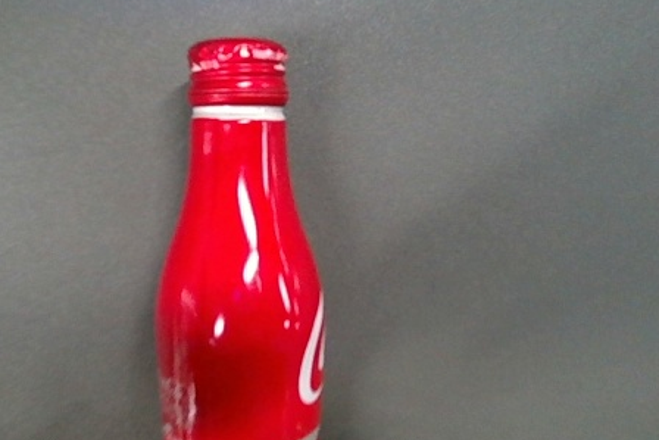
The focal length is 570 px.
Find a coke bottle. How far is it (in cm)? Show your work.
Location: (240, 392)
Edge pixels: (156, 325), (324, 325)
Apparent size = 324 − 156 = 168 px
True size ≈ 4.7 cm
Depth = focal length × true size ÷ apparent size = 570 × 4.7 ÷ 168 = 15.9 cm
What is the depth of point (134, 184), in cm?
18.9
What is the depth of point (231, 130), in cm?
14.8
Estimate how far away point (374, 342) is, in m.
0.21
